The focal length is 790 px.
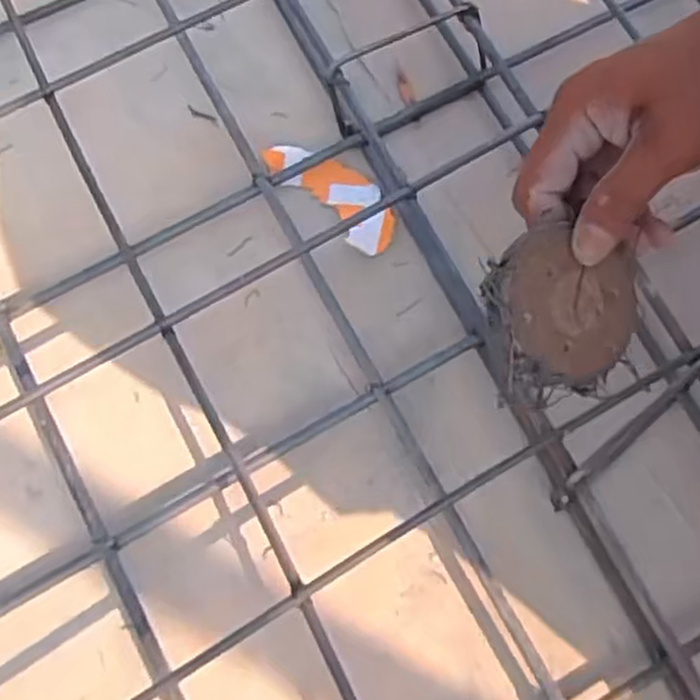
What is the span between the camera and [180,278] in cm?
54.4

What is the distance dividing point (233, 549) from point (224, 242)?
0.201m

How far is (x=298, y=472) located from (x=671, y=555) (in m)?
0.234

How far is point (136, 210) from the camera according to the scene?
0.567m

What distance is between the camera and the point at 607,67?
1.039 ft

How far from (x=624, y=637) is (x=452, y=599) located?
0.337 feet

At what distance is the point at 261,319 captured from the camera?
0.529 m

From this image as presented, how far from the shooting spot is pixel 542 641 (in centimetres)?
47.3

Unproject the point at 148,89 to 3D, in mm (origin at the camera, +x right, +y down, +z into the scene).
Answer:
(-147, -197, 600)

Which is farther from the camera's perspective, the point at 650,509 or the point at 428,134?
the point at 428,134

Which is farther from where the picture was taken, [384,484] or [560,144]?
[384,484]

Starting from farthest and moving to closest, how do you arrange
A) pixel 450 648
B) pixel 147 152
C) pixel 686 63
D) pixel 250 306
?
1. pixel 147 152
2. pixel 250 306
3. pixel 450 648
4. pixel 686 63

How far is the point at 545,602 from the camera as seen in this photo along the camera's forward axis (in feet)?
1.583

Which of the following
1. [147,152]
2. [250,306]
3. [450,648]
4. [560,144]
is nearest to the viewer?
[560,144]

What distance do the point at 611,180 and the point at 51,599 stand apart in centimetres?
40.2

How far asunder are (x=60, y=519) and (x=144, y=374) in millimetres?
97

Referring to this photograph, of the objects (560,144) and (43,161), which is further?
(43,161)

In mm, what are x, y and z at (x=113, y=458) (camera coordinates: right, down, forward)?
(-143, 65, 523)

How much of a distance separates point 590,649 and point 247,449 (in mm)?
241

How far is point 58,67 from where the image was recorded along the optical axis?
616mm

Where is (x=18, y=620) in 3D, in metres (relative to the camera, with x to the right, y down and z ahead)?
(-0.186, 0.153, 0.501)

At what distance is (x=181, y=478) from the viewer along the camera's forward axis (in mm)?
517

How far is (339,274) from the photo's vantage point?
53.4cm
